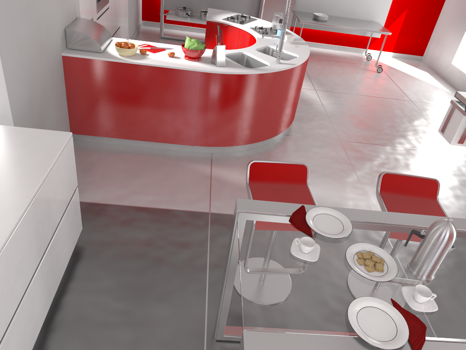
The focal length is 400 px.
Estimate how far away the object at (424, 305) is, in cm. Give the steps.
Opposite edges: (402, 293), (437, 307)
True span ≈ 14.5 cm
Apparent span = √((437 − 402)² + (307 − 293)²) = 38 px
Depth = focal length × true span ÷ apparent span = 400 × 14.5 ÷ 38 = 152.6 cm
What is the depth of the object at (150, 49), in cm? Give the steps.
Opposite edges: (139, 45), (164, 50)
True span ≈ 25.2 cm
Apparent span = √((164 − 139)² + (50 − 45)²) = 25 px
Depth = focal length × true span ÷ apparent span = 400 × 25.2 ÷ 25 = 403.2 cm
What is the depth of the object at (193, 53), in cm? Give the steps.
Opposite edges: (181, 44), (204, 51)
True span ≈ 23.1 cm
Apparent span = √((204 − 181)² + (51 − 44)²) = 24 px
Depth = focal length × true span ÷ apparent span = 400 × 23.1 ÷ 24 = 385.0 cm
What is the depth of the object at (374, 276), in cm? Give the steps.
Opposite edges: (346, 249), (396, 274)
True span ≈ 23.2 cm
Apparent span = √((396 − 346)² + (274 − 249)²) = 56 px
Depth = focal length × true span ÷ apparent span = 400 × 23.2 ÷ 56 = 165.7 cm
